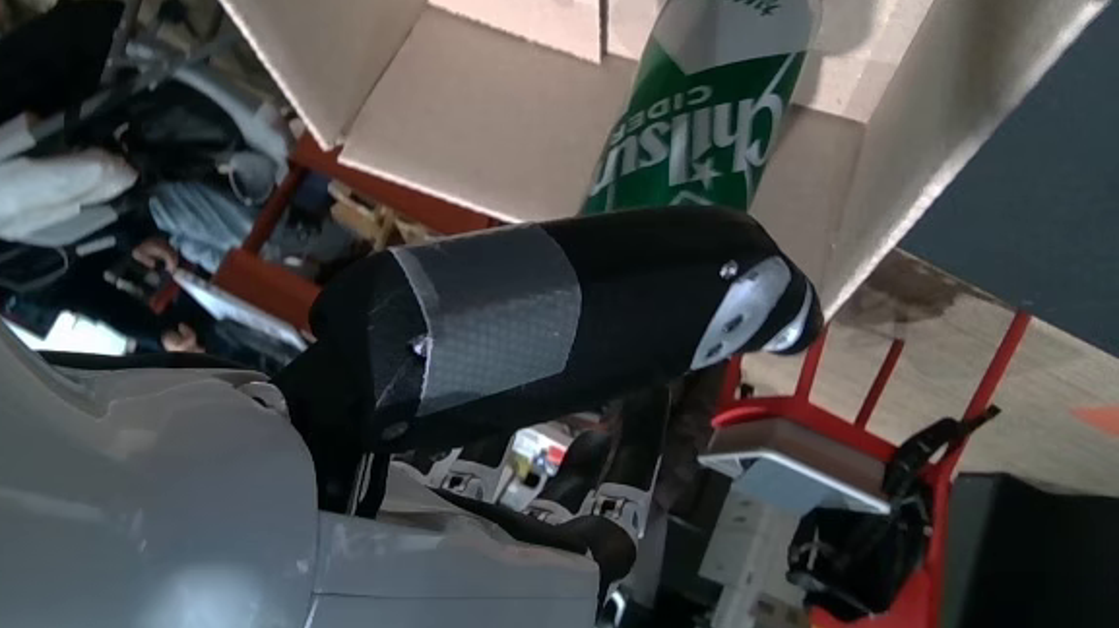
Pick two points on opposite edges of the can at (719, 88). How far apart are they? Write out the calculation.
Physical size ≈ 4.5 cm
Edge pixels: (642, 58), (784, 114)
Apparent size = √((784 - 642)² + (114 - 58)²) = 153 px
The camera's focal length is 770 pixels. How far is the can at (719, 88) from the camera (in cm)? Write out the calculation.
Depth = focal length × physical size / apparent size = 770 × 4.5 / 153 = 22.6 cm
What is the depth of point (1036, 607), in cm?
268.0
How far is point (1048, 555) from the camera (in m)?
2.720
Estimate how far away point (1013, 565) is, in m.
2.794
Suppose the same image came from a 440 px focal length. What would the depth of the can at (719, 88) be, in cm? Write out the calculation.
Depth = focal length × physical size / apparent size = 440 × 4.5 / 153 = 12.9 cm
